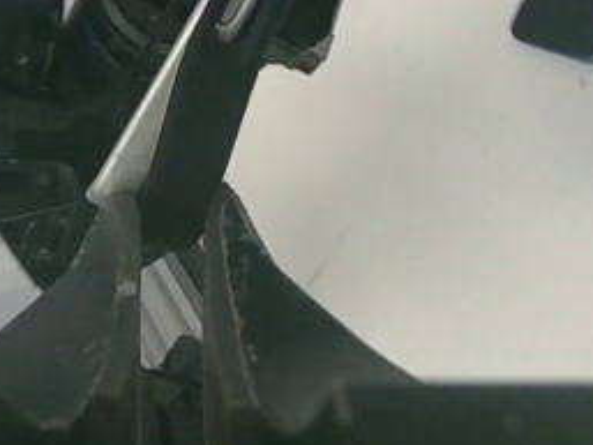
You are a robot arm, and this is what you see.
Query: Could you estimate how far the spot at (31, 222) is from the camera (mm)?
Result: 324 millimetres from the camera.
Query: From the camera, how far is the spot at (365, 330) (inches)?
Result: 24 inches.
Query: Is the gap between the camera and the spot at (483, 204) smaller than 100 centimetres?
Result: Yes.
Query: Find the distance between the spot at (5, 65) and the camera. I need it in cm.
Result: 28 centimetres from the camera.
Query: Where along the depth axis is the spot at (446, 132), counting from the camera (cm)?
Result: 59 centimetres, roughly.
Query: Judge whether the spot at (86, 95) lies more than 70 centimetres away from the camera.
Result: No.
